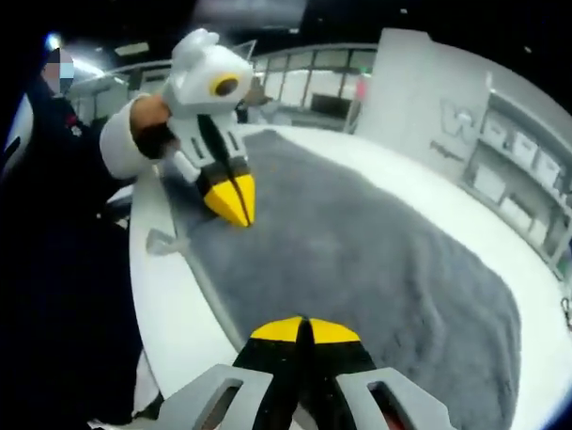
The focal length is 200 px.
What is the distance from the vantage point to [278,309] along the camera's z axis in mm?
122

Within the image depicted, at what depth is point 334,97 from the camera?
10.311 ft

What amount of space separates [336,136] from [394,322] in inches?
36.17

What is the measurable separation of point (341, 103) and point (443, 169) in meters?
2.05

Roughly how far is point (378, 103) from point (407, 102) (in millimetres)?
423

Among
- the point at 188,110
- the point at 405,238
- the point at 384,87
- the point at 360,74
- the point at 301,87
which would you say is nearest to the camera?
the point at 188,110

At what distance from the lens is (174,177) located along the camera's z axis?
0.27 metres

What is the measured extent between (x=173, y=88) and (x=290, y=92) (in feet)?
16.63

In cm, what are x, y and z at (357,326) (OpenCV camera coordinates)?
(4.8, 7.6, 11.5)

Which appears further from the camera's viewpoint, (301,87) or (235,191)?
(301,87)

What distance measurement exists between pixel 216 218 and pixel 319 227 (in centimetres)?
10.9

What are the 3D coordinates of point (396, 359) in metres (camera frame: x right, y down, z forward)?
(0.073, 0.096, 0.091)

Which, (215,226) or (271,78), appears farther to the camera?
(271,78)

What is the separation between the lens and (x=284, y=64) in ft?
13.65

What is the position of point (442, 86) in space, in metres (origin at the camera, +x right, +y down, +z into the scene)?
(1.945, -1.723, 1.542)

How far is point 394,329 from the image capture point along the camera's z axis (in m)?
0.11

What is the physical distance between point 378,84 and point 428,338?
9.975 ft

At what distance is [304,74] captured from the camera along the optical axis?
382.5 centimetres

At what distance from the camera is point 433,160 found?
2.01m

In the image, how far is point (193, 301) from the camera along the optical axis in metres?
0.12

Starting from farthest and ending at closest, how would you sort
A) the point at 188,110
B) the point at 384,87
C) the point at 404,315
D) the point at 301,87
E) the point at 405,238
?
the point at 301,87 → the point at 384,87 → the point at 405,238 → the point at 188,110 → the point at 404,315

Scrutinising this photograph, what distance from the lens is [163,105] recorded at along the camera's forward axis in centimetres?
15.3

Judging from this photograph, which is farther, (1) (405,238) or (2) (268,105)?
(2) (268,105)
